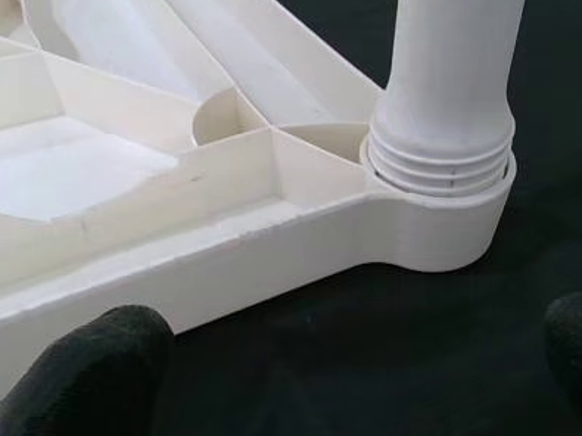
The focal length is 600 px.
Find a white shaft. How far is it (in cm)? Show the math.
Pixel: (441, 125)
Opposite edges: (396, 34), (512, 50)
Apparent span = √((512 - 396)² + (50 - 34)²) = 117 px
Physical span ≈ 3.4 cm
Distance = focal length · physical span / apparent span = 600 · 3.4 / 117 = 17.4 cm
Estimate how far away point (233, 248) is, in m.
0.183
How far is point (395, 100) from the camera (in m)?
0.186
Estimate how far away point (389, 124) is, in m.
0.191
